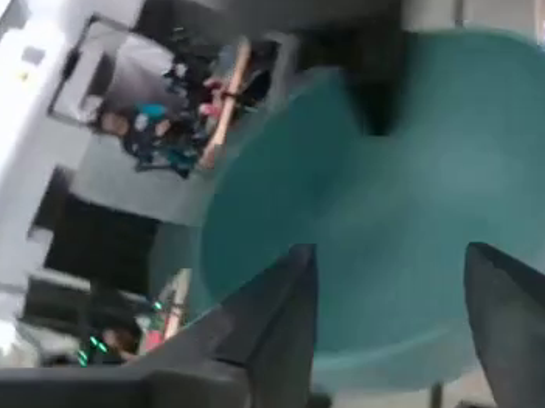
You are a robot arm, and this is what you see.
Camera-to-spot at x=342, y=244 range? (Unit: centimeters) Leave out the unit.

19.6

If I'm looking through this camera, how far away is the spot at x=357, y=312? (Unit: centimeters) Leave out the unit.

17.0

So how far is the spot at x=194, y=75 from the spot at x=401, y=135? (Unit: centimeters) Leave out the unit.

325.9

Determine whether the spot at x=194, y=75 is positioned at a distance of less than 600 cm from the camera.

yep

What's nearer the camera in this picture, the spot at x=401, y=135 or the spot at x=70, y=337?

spot at x=401, y=135

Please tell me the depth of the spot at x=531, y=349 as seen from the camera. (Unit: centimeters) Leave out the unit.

7.0

